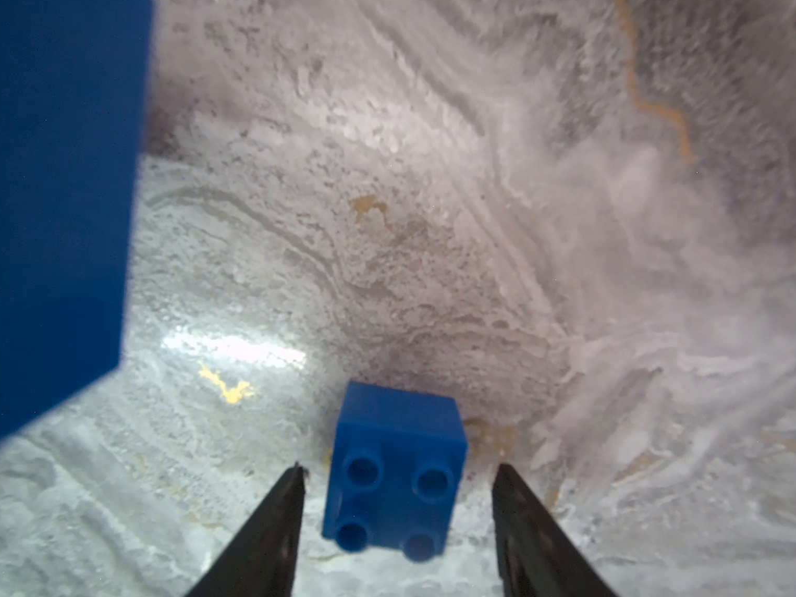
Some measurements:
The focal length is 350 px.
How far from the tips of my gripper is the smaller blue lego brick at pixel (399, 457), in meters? 0.019
